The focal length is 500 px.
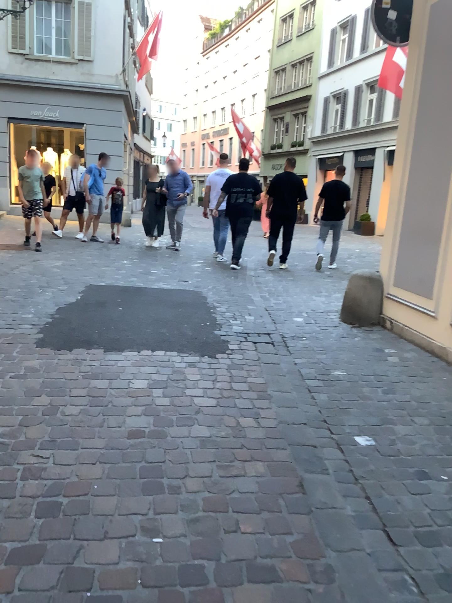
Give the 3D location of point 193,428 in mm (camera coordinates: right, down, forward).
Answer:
(-160, 667, 2510)

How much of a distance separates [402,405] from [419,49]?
2827 mm

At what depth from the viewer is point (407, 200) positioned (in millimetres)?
4195

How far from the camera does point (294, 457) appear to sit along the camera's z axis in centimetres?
235

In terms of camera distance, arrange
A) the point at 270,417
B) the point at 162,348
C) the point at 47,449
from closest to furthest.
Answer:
the point at 47,449 < the point at 270,417 < the point at 162,348

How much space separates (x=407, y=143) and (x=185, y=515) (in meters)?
3.50

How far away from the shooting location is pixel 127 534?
67.8 inches

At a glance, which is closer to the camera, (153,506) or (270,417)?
(153,506)

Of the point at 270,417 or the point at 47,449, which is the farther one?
the point at 270,417

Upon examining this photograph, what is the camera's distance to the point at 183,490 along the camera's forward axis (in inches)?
78.8

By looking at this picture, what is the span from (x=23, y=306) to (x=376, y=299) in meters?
3.21

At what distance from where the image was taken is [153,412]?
8.70 feet

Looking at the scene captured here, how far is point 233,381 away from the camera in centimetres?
318

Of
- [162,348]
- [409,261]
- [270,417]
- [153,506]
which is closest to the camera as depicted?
[153,506]

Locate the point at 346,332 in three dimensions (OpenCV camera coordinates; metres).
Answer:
(1.05, 0.32, 4.36)

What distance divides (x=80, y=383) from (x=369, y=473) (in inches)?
65.5

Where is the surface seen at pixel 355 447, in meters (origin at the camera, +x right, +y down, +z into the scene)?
(0.64, 0.75, 2.46)

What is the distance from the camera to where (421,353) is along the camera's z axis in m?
3.86

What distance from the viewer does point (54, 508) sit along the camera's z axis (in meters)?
1.82

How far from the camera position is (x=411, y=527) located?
188cm

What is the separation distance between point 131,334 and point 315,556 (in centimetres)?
251

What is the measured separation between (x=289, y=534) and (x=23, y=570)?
2.90ft
